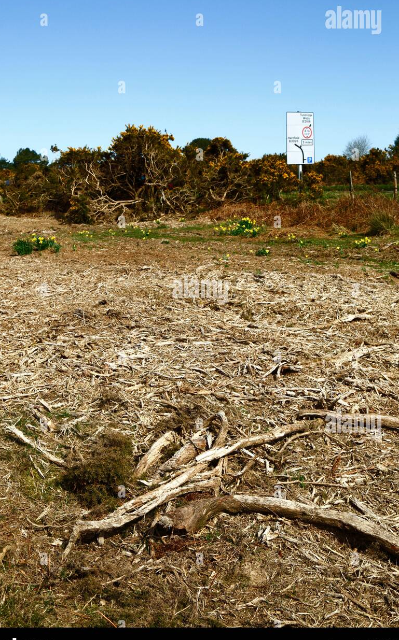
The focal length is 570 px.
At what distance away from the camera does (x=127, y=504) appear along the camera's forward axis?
154 inches

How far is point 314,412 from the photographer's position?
493 cm

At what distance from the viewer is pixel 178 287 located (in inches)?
324

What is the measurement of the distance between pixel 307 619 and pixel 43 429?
2630mm

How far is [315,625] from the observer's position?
3089mm

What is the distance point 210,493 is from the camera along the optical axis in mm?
4060

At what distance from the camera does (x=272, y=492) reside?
161 inches

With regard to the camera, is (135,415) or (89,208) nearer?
(135,415)

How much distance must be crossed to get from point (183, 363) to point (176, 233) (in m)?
9.21

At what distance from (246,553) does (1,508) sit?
173 centimetres

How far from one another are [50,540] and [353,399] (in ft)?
9.59

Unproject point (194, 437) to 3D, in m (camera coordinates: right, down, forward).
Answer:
(-0.04, 0.96, 4.64)

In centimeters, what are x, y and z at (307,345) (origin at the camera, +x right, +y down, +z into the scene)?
(119, 28, 622)

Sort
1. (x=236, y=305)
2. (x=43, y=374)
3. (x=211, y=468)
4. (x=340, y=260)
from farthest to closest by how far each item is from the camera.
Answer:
(x=340, y=260), (x=236, y=305), (x=43, y=374), (x=211, y=468)

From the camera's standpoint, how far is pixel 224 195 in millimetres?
18612

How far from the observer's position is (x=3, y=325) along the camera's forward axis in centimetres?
688

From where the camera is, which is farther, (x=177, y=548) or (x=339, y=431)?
(x=339, y=431)

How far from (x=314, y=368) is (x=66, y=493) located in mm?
2788

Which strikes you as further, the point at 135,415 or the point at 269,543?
the point at 135,415

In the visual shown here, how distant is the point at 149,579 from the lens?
3394 millimetres

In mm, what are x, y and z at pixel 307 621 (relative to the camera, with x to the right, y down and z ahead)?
(589, 1644, 3099)

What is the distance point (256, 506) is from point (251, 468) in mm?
482

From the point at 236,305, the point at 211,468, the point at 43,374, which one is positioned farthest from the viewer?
the point at 236,305
